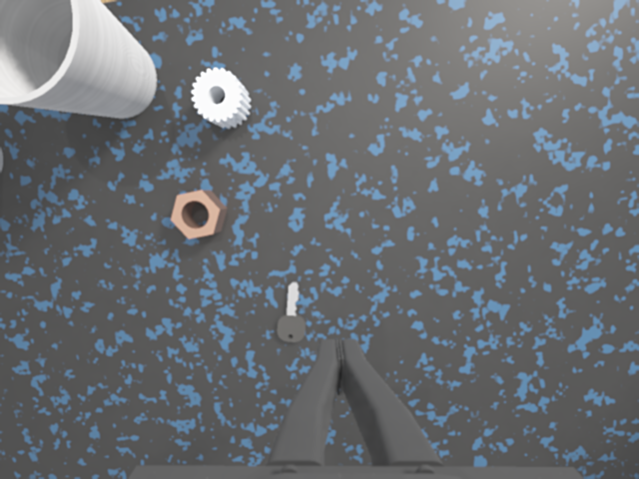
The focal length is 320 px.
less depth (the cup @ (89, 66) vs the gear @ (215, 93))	The cup
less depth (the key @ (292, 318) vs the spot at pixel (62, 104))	The spot at pixel (62, 104)
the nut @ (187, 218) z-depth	0.241 meters
